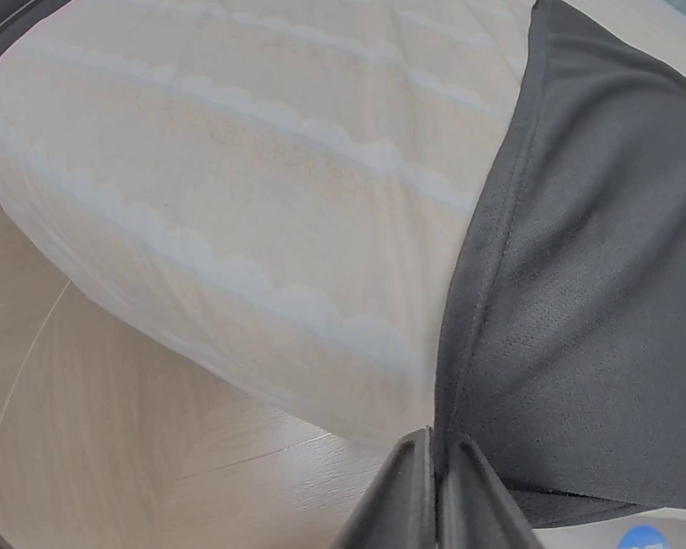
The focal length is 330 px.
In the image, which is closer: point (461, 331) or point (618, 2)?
point (461, 331)

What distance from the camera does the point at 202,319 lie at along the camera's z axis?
0.495ft

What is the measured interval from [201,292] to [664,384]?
0.222 meters

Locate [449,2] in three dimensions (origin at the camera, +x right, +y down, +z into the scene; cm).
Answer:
(7.7, -24.1, 22.5)

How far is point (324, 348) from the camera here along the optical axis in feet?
0.421

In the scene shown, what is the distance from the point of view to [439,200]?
0.457ft

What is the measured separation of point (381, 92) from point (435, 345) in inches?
5.33

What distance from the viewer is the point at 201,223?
140mm

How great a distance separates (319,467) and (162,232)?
456mm

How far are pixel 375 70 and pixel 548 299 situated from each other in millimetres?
157

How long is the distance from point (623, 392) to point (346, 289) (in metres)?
0.133

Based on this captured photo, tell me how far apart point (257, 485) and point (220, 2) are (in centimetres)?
57.9

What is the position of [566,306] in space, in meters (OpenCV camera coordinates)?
(0.094, 0.014, 0.117)

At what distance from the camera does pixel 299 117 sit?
0.513 ft

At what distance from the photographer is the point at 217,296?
0.454ft

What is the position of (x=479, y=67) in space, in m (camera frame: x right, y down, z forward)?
(0.084, -0.142, 0.184)

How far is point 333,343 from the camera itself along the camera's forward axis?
0.127 meters

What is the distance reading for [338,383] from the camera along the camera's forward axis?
0.439ft

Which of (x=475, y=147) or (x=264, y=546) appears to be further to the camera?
(x=264, y=546)

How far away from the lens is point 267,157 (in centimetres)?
14.7

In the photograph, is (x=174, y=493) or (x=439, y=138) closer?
(x=439, y=138)
